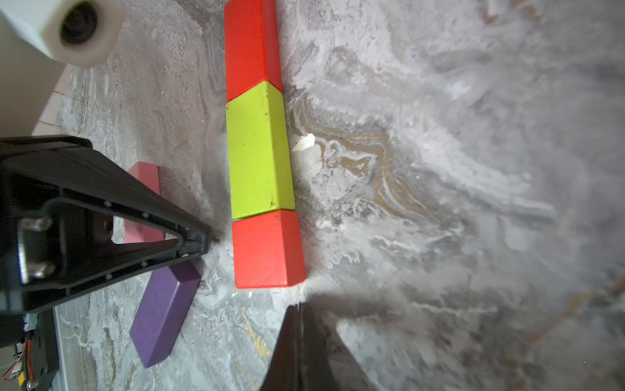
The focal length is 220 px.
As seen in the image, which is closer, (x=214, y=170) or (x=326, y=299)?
(x=326, y=299)

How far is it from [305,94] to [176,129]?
117 mm

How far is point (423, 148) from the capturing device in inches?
3.21

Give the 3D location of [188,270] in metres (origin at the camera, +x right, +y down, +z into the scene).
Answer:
(-0.070, 0.045, 0.137)

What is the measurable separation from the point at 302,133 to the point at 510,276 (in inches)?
3.63

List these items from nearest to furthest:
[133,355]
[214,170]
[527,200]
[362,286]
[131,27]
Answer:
[527,200] → [362,286] → [214,170] → [133,355] → [131,27]

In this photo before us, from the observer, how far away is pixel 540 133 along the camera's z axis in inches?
2.59

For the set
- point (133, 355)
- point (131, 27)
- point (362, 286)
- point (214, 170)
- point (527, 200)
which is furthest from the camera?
point (131, 27)

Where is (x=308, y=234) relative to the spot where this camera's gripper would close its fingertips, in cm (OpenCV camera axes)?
(0.3, -3.2, 0.7)

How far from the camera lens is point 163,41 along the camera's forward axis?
0.202 meters

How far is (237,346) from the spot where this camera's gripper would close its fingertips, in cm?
4.8

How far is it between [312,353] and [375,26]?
0.121m

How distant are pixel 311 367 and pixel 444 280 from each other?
2.00 inches

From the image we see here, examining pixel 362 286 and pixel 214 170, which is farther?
pixel 214 170

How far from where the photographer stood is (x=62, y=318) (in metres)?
0.256

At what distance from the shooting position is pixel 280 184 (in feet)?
0.321

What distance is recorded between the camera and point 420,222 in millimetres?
80

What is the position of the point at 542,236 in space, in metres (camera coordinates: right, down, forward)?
(0.070, 0.012, 0.063)

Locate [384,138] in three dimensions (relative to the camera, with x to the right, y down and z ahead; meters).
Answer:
(0.035, -0.021, 0.089)

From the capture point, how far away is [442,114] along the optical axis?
8.0cm

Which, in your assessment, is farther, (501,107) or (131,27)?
(131,27)

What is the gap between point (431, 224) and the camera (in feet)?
0.255

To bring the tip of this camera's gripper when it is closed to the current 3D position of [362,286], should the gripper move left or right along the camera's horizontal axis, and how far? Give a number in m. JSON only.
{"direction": "right", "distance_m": 0.024}

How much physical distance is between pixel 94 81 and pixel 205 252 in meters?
0.331

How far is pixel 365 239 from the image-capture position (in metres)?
0.089

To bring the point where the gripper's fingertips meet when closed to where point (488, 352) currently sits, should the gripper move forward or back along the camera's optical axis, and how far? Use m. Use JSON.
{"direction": "back", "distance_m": 0.029}

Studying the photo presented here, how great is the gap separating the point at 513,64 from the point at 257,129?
9.7 cm
